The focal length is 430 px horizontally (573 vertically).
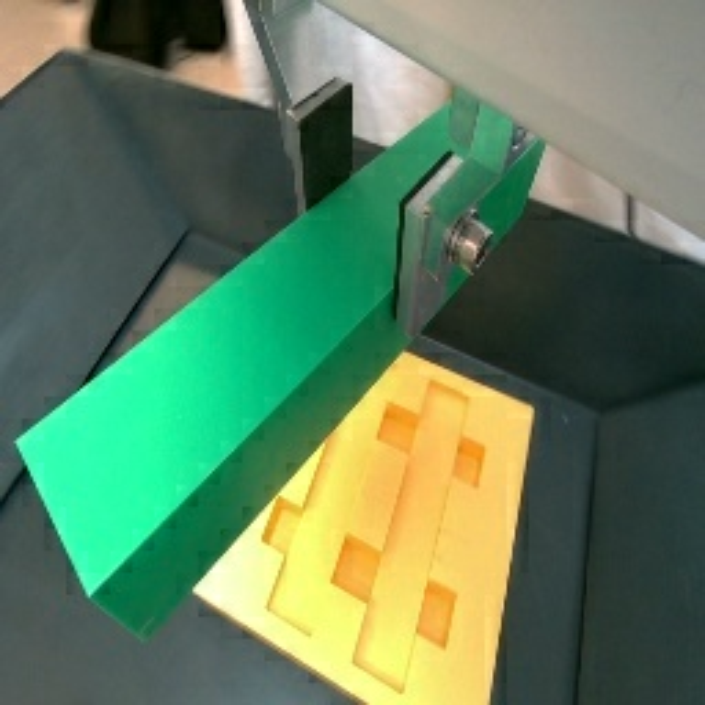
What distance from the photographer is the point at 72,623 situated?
14.80 inches

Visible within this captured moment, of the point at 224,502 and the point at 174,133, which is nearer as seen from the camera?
the point at 224,502

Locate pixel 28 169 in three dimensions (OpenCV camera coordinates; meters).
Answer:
(-0.347, -0.151, 0.467)

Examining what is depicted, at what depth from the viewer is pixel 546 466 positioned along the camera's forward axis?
435 millimetres

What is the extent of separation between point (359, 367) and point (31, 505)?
1.421ft

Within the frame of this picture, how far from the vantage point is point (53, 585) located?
390 mm

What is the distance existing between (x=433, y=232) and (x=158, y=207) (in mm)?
522

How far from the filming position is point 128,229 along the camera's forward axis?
527 mm

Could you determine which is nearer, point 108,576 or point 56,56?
point 108,576

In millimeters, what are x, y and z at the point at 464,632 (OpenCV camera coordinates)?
(90, 159, 323)

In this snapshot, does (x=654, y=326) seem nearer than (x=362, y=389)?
No

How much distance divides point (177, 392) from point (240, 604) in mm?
258

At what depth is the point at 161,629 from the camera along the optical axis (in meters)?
0.373

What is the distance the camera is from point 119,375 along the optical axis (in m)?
0.119

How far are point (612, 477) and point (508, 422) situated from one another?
114 millimetres

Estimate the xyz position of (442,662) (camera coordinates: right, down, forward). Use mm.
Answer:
(72, 172, 314)

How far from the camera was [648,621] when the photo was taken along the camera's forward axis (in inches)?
13.12

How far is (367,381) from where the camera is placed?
158 mm

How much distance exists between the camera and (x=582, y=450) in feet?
1.451

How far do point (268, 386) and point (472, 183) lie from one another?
7.4cm

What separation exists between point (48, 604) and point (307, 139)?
41.3cm

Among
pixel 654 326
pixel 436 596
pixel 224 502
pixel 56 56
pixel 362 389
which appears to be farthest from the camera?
pixel 56 56

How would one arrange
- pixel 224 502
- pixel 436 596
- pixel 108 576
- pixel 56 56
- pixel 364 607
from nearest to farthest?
pixel 108 576
pixel 224 502
pixel 364 607
pixel 436 596
pixel 56 56
